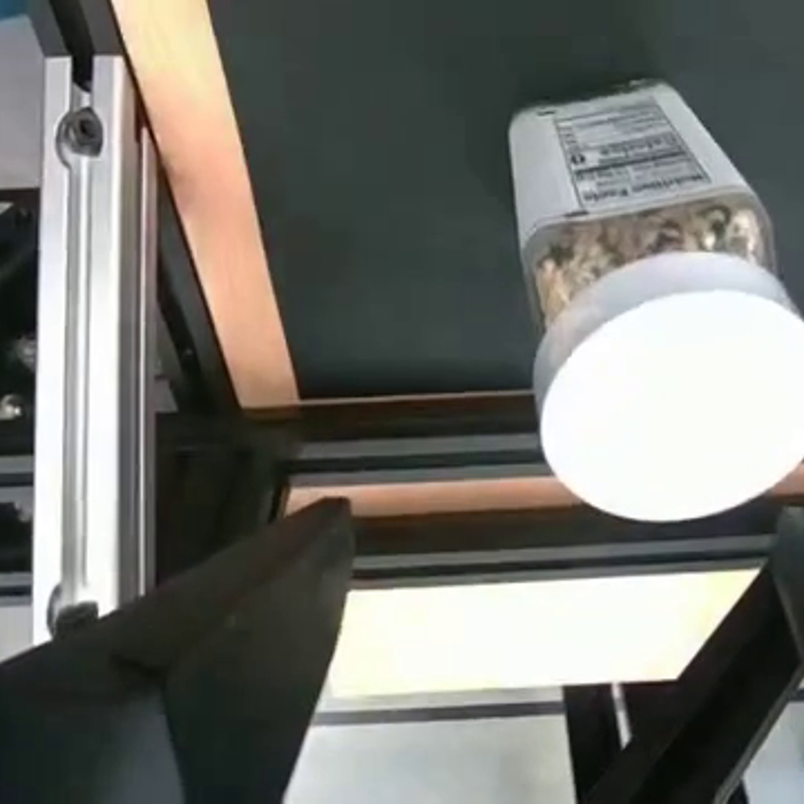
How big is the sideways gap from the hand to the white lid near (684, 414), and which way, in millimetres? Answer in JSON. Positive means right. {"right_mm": 17}
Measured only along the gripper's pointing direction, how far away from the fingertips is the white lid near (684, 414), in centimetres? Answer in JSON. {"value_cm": 0.8}
